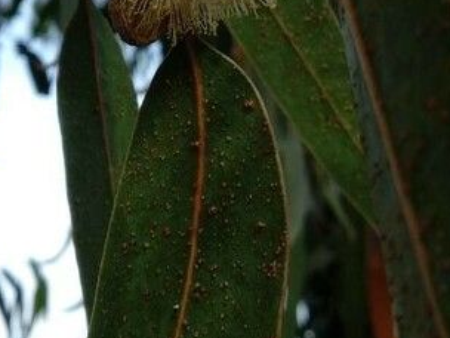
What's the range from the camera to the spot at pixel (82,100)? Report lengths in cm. It's about 30.6 centimeters away.
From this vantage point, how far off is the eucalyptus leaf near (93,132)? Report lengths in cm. Roughly 30.4 centimeters from the viewpoint.
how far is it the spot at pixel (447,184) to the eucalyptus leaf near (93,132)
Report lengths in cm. About 11.3 centimeters, straight-line.
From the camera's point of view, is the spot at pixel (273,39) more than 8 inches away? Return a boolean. true
